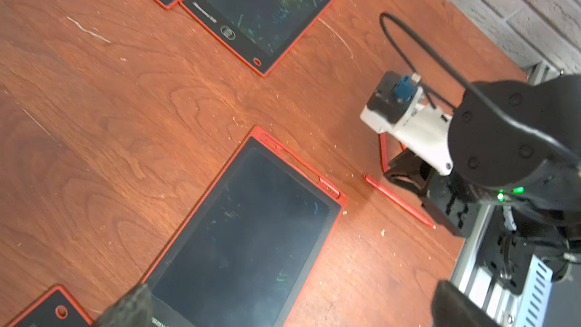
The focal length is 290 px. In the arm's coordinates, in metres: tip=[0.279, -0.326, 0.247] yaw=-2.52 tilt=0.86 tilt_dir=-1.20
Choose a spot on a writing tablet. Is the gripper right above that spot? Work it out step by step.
Writing tablet: at (225, 279)
Spot straight below the gripper: (237, 257)
Gap right in the picture: about -0.011 m
Gap up in the picture: about -0.019 m
Picture right, in the arm's axes = (cos(yaw), sin(yaw)) = (cos(-2.52), sin(-2.52)) = (-0.813, -0.582)
Picture up, in the arm's axes = (-sin(yaw), cos(yaw)) = (0.582, -0.813)
Move = gap right * picture right + gap up * picture up = -0.011 * (-0.813, -0.582) + (-0.019) * (0.582, -0.813) = (-0.002, 0.022) m
Goal = tip + move = (0.279, -0.326) + (-0.002, 0.022) = (0.277, -0.304) m
Distance to move = sqrt((-0.002)^2 + 0.022^2) = 0.022 m
Lined up (within 0.02 m)? 0.022 >= 0.02, so no
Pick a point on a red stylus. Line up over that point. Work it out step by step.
Red stylus: at (373, 181)
Spot straight below the gripper: (237, 257)
Gap right in the picture: about 0.166 m
Gap up in the picture: about 0.081 m
Picture right, in the arm's axes = (cos(yaw), sin(yaw)) = (cos(-2.52), sin(-2.52)) = (-0.813, -0.582)
Picture up, in the arm's axes = (-sin(yaw), cos(yaw)) = (0.582, -0.813)
Move = gap right * picture right + gap up * picture up = 0.166 * (-0.813, -0.582) + 0.081 * (0.582, -0.813) = (-0.088, -0.162) m
Goal = tip + move = (0.279, -0.326) + (-0.088, -0.162) = (0.191, -0.488) m
Distance to move = sqrt((-0.088)^2 + (-0.162)^2) = 0.184 m
Lined up already (within 0.02 m)? 0.184 >= 0.02, so no
